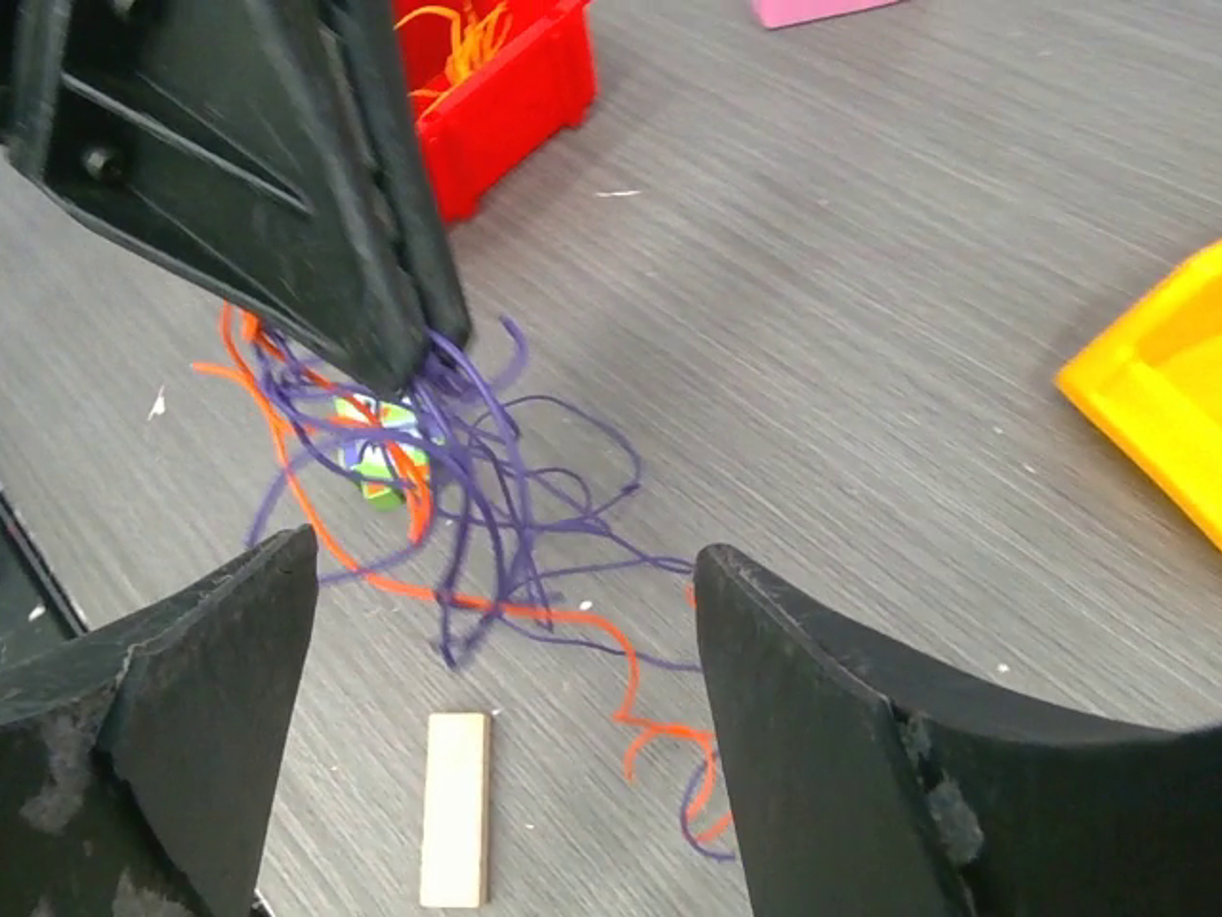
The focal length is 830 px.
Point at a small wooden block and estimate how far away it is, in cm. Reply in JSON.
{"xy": [461, 730], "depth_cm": 35.4}
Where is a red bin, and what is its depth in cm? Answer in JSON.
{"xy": [527, 90], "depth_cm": 45.6}
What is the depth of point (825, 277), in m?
0.424
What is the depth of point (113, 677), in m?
0.082
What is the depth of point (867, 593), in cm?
35.7
